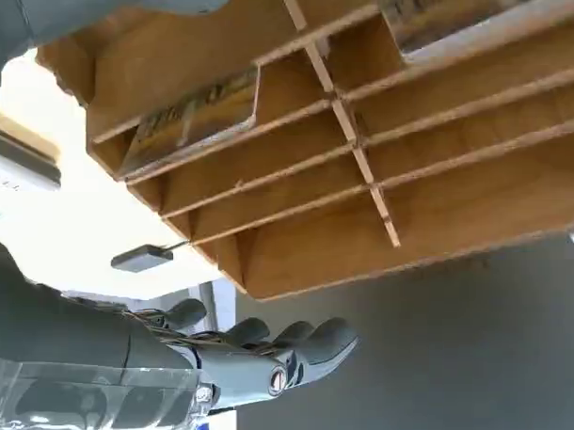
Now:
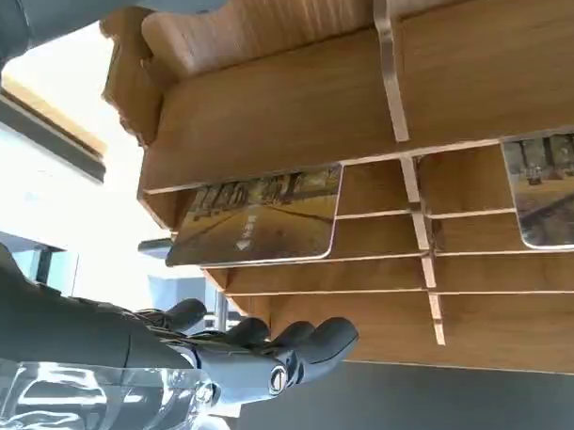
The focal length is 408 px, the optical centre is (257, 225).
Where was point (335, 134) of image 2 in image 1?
[247, 40]
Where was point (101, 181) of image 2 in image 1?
[58, 183]
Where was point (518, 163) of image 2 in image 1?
[395, 16]
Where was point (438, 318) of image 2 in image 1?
[386, 215]
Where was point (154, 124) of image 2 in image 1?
[91, 85]
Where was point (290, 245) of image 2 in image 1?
[221, 126]
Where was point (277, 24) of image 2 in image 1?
out of view
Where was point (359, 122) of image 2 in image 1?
[265, 25]
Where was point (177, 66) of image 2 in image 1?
[101, 28]
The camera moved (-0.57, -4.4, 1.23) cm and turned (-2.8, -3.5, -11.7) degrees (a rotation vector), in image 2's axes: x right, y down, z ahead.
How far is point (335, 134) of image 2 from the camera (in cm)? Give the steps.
Same point in image 1: (247, 40)
Lens distortion: small
With the camera's turn undone = (247, 40) rotated by (2.8, 3.5, 11.7) degrees = (313, 19)
Disparity in y = 19 - 134 = -115 px
Pixels from centre = 19 - 225 = -206 px
Depth = (focal length * move down - pixels from centre * move ahead) / disparity = (408 * (-4.4) - (-206) * 1.23) / (-115) = (-1795.2 - (-253.38)) / (-115) = -1541.82 / (-115) = 13.4 cm
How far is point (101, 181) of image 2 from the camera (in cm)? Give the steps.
Same point in image 1: (58, 183)
Lens distortion: small
With the camera's turn undone = (58, 183) rotated by (2.8, 3.5, 11.7) degrees = (101, 128)
Disparity in y = 128 - 181 = -53 px
Pixels from centre = 128 - 225 = -97 px
Depth = (focal length * move down - pixels from centre * move ahead) / disparity = (408 * (-4.4) - (-97) * 1.23) / (-53) = (-1795.2 - (-119.31)) / (-53) = -1675.89 / (-53) = 31.6 cm
